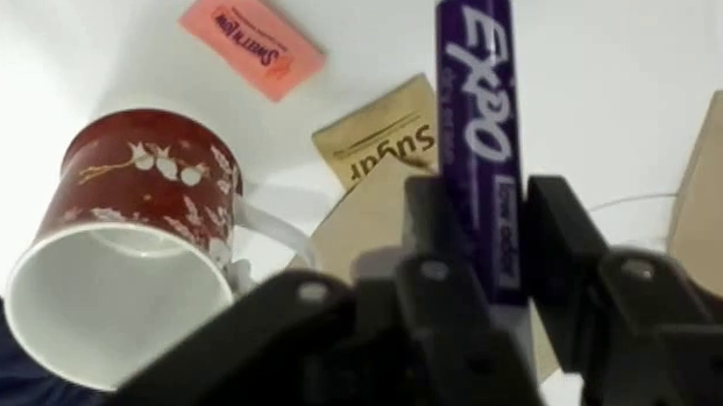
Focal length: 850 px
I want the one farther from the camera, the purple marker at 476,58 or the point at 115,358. point at 115,358
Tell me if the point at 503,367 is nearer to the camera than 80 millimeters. nope
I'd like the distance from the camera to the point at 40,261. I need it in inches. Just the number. 14.1
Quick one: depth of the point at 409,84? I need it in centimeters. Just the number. 40.1
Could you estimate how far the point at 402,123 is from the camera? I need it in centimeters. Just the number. 41.1
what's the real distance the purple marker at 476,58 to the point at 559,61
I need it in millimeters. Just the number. 244
